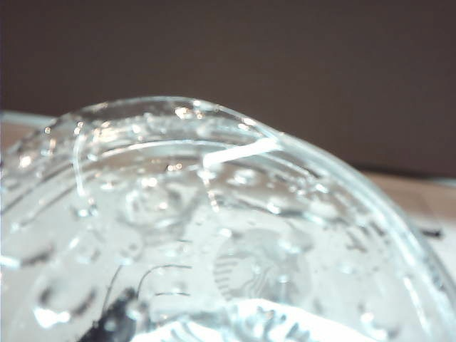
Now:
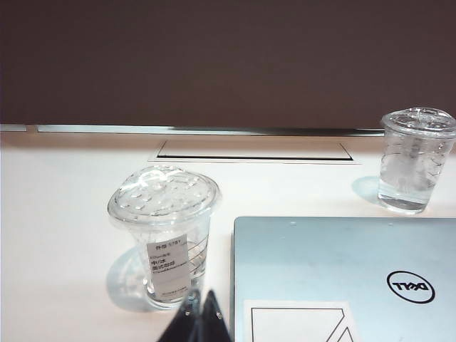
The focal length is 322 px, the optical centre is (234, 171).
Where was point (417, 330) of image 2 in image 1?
out of view
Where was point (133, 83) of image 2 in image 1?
[124, 78]
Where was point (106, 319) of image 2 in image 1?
out of view
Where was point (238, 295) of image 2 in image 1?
out of view
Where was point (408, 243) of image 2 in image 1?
out of view
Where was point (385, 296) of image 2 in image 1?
out of view
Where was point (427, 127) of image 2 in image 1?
out of view
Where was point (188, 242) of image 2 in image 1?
out of view
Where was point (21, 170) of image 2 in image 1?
out of view
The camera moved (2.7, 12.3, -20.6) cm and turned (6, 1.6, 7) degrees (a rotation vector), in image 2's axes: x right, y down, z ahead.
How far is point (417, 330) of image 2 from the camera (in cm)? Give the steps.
Same point in image 1: out of view, so can't triangulate
Depth ≈ 26.1 cm
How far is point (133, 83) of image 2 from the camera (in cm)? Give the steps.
Same point in image 1: (124, 78)
Lens distortion: small
Corrected for the turn = (124, 78) rotated by (-6, -1.6, -7) degrees = (108, 127)
Disparity in y = 127 - 83 = 44 px
Pixels from centre = 127 - 171 = -44 px
Depth = (focal length × move down - pixels from centre × move ahead) / disparity = (322 × 12.3 - (-44) × (-20.6)) / 44 = (3960.6 - 906.4) / 44 = 3054.2 / 44 = 69.4 cm
